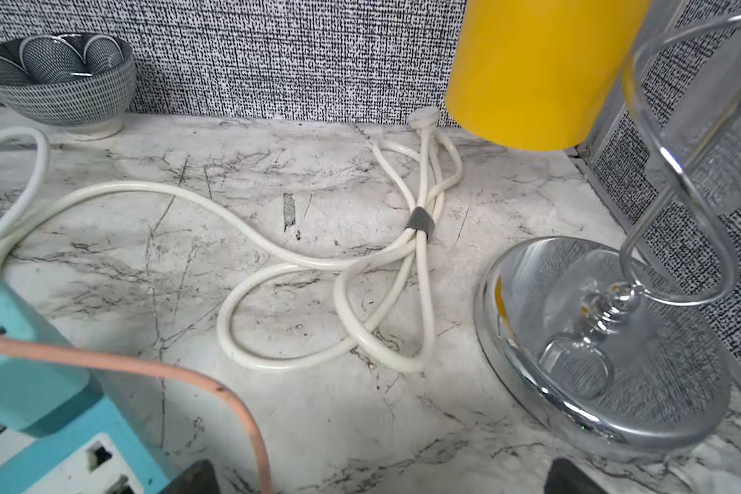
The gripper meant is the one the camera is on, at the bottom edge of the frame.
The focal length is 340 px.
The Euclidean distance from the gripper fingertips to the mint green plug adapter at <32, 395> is 129 mm.
